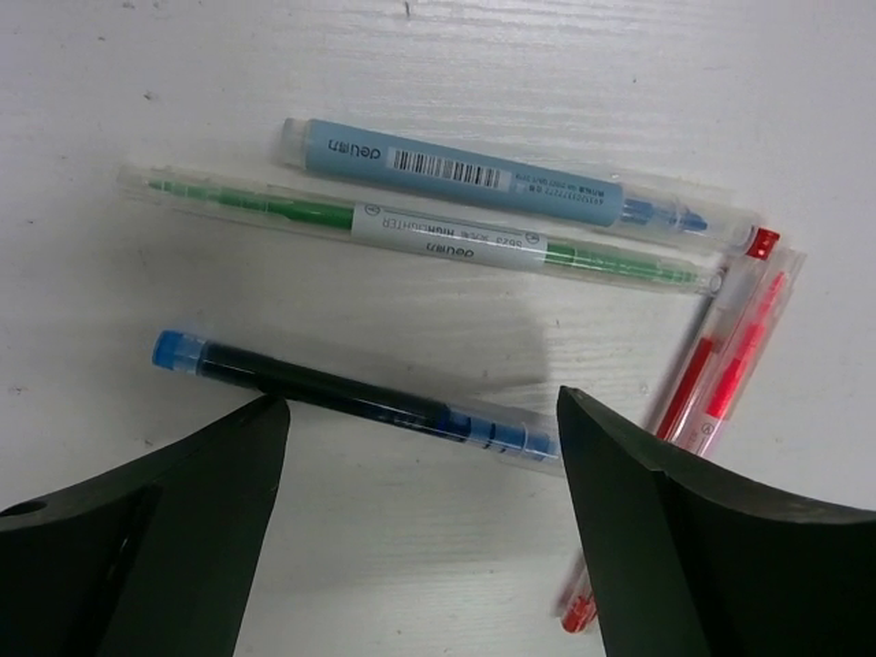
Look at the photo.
(1) Does reaching the green pen near (x=268, y=205) mean moving the hand left or right?
Solution: Hmm, left.
(2) Tell me whether the blue pen near (x=320, y=147) is left or right of the end effector.
Solution: Should be left.
(3) Please tell me the depth of the green pen near (x=268, y=205) as seen from the camera. A rough figure will do.
Solution: 5 in from the camera.
